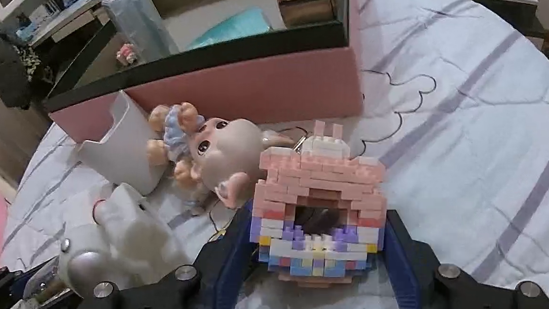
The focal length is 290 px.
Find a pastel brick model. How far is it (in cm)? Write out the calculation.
Pixel: (321, 177)
Endpoints: (310, 285), (329, 135)
Size in pixels = √((329 - 310)² + (285 - 135)²) = 151 px
True size ≈ 6.1 cm
Depth = focal length × true size / size in pixels = 290 × 6.1 / 151 = 11.7 cm
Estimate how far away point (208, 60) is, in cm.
14.2
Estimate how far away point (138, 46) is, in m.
0.203
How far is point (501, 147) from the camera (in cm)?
12.8
